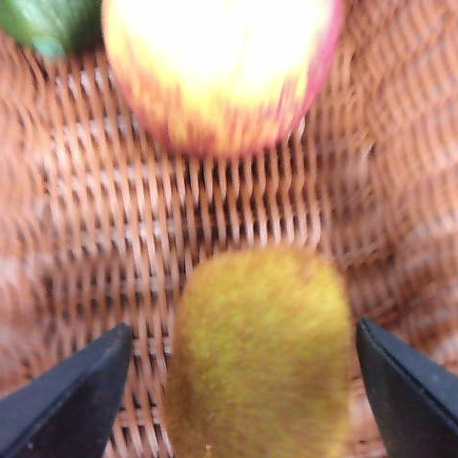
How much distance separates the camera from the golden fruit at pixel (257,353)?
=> It's 11.3 centimetres away.
